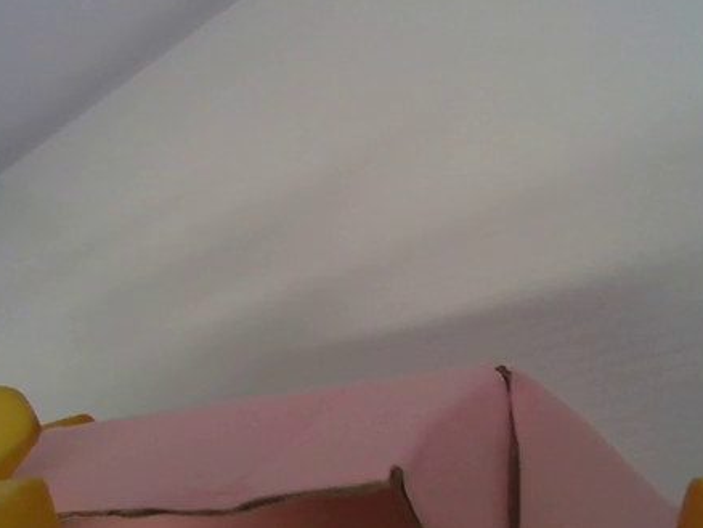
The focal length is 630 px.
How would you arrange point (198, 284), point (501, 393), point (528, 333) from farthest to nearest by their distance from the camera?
point (198, 284) → point (528, 333) → point (501, 393)

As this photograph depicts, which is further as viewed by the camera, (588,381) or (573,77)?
(573,77)

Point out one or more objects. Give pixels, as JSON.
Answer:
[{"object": "box", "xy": [333, 435]}]

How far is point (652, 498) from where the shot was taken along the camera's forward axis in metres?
0.152

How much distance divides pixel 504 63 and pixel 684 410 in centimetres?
18.4

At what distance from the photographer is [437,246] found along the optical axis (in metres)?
0.269

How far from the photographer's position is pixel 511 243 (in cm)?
24.5

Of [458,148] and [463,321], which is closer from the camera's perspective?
[463,321]

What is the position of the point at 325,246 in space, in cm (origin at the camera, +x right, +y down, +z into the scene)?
(-1.3, -0.9, 31.6)

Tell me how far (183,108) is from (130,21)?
0.198m

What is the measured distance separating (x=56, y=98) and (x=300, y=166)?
0.499 m

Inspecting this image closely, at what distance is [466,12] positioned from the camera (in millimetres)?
336

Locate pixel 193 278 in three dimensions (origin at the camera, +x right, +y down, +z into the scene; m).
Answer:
(-0.095, 0.009, 0.380)

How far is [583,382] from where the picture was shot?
7.90 inches

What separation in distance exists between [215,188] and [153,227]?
0.204 feet

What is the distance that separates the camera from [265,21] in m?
0.491

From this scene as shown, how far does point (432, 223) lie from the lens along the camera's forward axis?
0.277m

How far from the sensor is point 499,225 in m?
0.253
